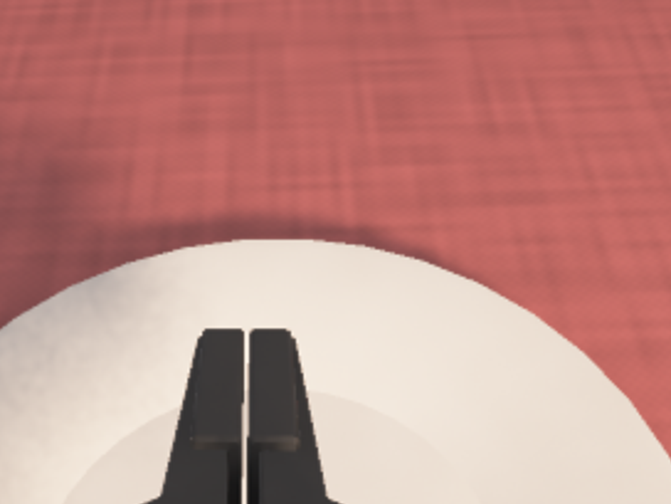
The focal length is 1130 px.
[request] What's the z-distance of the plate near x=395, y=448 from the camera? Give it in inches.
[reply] 9.5 in
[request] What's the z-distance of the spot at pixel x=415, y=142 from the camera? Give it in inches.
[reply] 12.4 in
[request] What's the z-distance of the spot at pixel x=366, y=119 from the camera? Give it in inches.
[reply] 12.6 in
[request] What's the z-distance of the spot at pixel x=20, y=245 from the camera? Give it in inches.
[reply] 11.3 in
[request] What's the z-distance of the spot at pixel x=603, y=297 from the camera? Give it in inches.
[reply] 10.9 in
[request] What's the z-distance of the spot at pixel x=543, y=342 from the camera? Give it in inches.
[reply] 9.8 in
